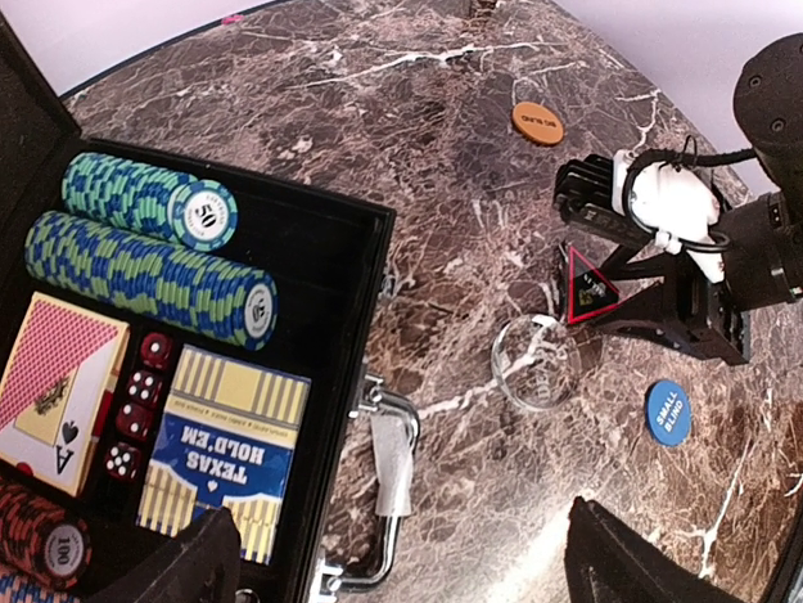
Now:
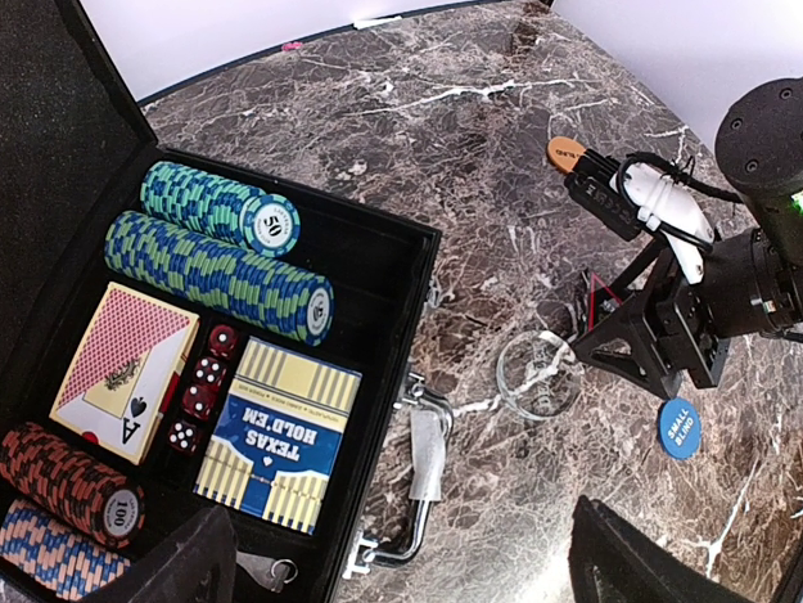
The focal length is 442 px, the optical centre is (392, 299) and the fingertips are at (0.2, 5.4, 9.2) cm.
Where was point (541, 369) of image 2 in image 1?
[516, 358]
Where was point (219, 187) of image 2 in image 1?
[143, 176]
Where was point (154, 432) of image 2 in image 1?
[90, 459]
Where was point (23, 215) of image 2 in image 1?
out of view
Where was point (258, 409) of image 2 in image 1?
[198, 427]
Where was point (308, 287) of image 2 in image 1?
[244, 284]
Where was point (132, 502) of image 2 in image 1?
[76, 536]
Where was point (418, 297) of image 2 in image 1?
[371, 288]
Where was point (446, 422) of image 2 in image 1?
[411, 427]
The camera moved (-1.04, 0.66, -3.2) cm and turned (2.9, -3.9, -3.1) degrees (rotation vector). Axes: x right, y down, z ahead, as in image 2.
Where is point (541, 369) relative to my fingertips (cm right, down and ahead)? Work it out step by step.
In image 1: (516, 358)
Lens distortion: small
With the camera's turn undone = (516, 358) rotated by (-2.9, 3.9, 3.1) degrees = (546, 390)
Shift in y = 390 - 369 = 21 px
Pixels from centre = 390 - 299 = 91 px
Depth = (focal length * move down - pixels from centre * move ahead) / shift = (442 * 0.66 - 91 * (-3.2)) / 21 = (291.72 - (-291.2)) / 21 = 582.92 / 21 = 27.8 cm
Right of the camera: about 9.9 cm
Down from the camera: about 4.6 cm
Offset = (right, down, depth) - fingertips = (9.9, 4.6, 27.8) - (0.2, 5.4, 9.2) = (9.7, -0.8, 18.6) cm
Between the fingers? no
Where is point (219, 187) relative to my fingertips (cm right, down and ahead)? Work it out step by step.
In image 1: (143, 176)
Lens distortion: too large to triangulate
Estimated depth: about 25.0 cm
Right of the camera: about -10.6 cm
Down from the camera: about -6.9 cm
Offset = (right, down, depth) - fingertips = (-10.6, -6.9, 25.0) - (0.2, 5.4, 9.2) = (-10.8, -12.3, 15.8) cm
Between the fingers? no
